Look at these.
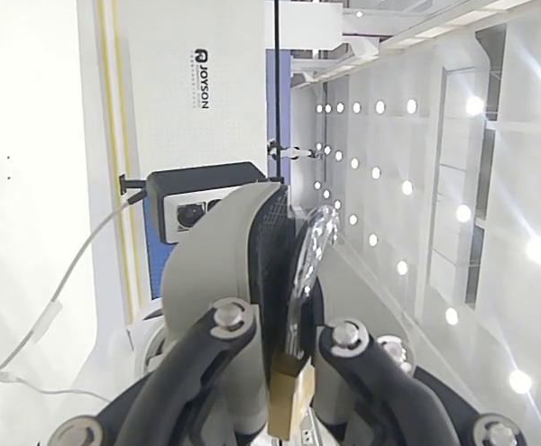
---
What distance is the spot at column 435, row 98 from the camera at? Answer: Roughly 7.24 metres
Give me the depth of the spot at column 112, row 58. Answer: Roughly 3.07 metres
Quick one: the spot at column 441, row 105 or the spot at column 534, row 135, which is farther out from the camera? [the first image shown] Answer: The spot at column 441, row 105
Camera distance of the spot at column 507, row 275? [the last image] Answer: Roughly 6.37 metres
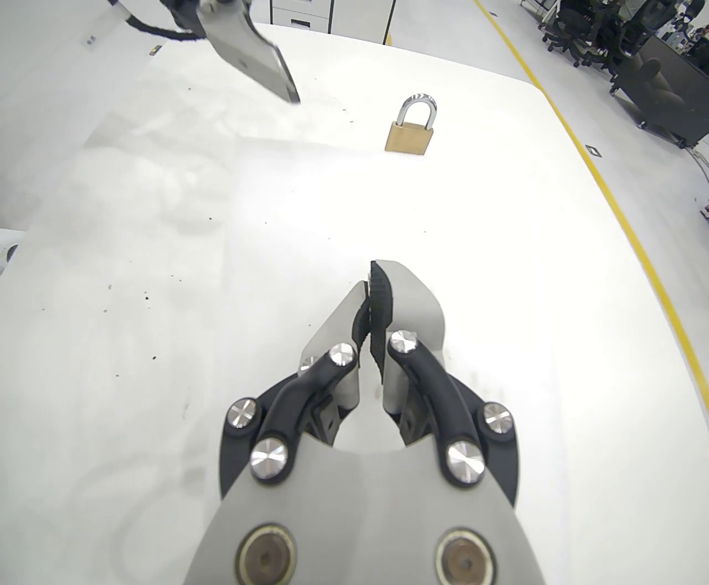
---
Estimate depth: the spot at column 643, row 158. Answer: Roughly 2.11 metres
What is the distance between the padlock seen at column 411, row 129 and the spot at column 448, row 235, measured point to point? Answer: Roughly 0.12 metres
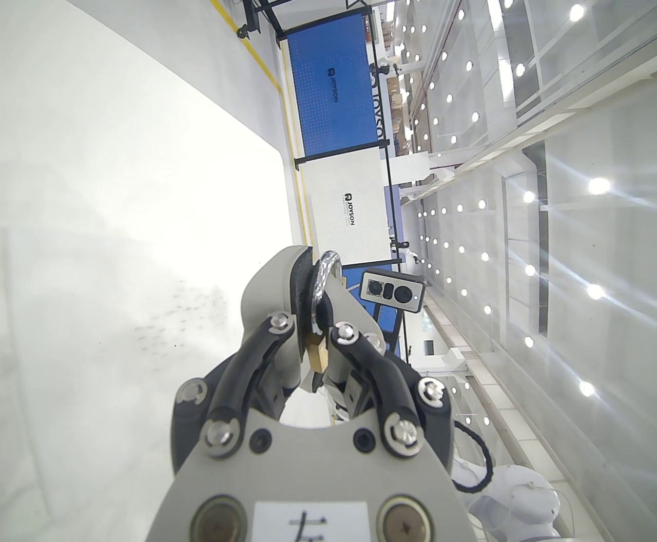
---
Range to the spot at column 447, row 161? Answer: Roughly 5.84 metres
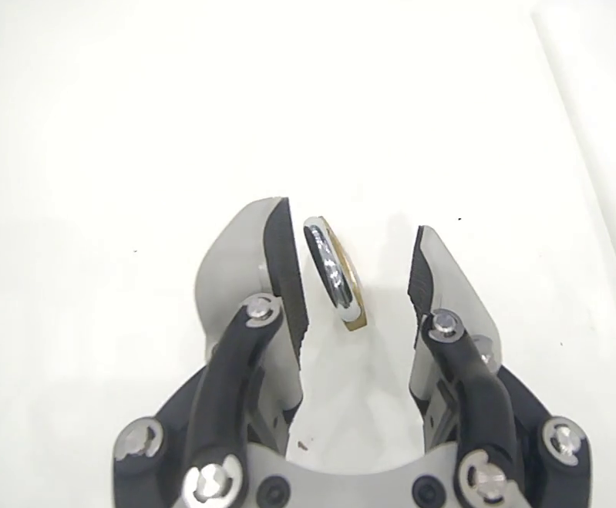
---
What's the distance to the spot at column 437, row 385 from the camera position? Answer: Roughly 0.09 metres
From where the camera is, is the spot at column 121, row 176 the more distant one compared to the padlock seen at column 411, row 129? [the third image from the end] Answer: Nope
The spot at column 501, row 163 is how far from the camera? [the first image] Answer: Roughly 6.31 metres
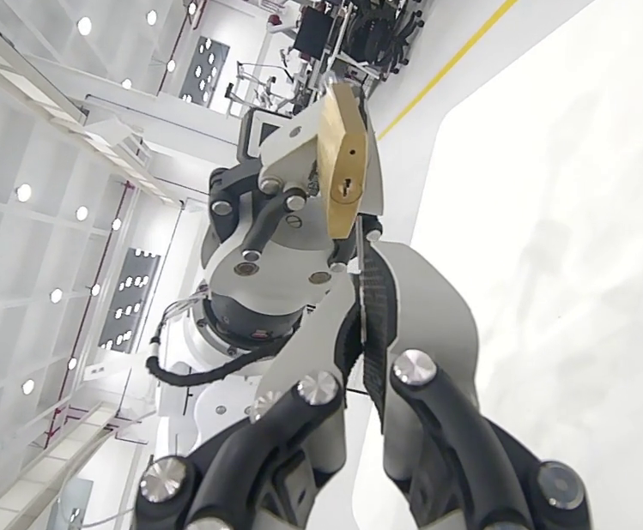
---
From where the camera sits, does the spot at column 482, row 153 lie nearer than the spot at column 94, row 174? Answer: Yep
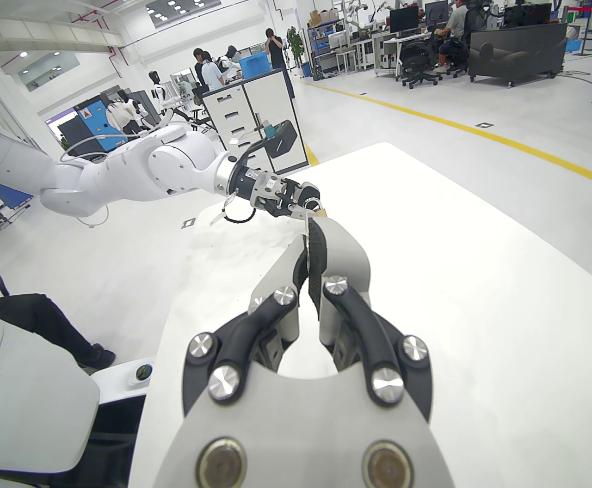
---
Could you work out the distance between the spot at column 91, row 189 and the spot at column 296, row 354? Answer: Roughly 0.46 metres
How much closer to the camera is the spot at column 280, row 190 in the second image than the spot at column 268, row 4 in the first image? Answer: 2.80 metres
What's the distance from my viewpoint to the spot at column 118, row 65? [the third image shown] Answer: Roughly 0.21 metres
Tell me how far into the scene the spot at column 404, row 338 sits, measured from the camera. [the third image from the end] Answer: Roughly 0.17 metres
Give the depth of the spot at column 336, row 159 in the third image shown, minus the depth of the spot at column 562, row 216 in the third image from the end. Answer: 2.97 metres
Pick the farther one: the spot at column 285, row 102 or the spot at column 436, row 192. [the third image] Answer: The spot at column 436, row 192
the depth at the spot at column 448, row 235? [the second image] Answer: Roughly 0.24 metres
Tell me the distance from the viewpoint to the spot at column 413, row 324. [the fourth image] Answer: Roughly 0.17 metres
